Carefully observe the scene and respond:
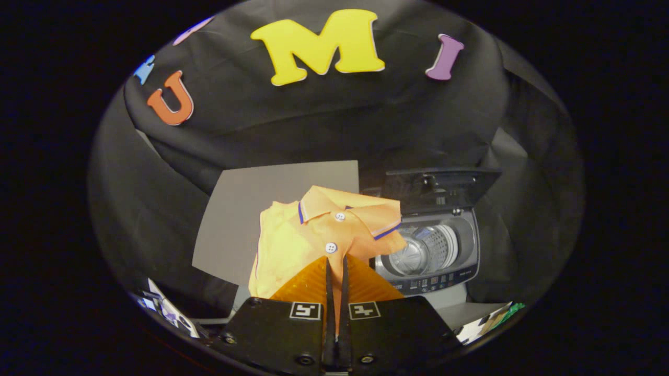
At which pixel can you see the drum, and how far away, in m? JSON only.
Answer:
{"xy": [426, 250], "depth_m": 0.757}

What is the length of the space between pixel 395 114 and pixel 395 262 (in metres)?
0.84

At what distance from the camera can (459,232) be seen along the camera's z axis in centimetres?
48.7

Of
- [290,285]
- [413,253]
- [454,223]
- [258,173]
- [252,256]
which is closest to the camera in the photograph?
[290,285]

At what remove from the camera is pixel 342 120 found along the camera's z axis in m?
0.61

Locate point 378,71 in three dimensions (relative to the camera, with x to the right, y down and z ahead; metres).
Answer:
(0.126, -0.438, 0.394)

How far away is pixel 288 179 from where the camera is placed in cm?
33.2

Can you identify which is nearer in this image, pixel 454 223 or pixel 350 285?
pixel 350 285

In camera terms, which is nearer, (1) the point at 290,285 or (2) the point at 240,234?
(1) the point at 290,285

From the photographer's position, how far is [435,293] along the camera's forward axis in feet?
1.20

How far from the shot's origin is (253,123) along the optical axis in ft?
1.79

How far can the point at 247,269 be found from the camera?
233 millimetres

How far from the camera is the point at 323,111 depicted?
1.805 ft

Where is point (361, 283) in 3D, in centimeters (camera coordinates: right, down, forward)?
(1.5, 6.9, 9.3)

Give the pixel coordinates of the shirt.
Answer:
(319,235)

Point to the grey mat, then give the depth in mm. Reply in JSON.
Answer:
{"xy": [245, 209], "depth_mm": 298}

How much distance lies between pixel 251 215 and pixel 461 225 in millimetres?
650

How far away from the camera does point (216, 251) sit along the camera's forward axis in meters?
0.25

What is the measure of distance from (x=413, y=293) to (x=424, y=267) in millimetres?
422

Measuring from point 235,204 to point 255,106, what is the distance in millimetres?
421
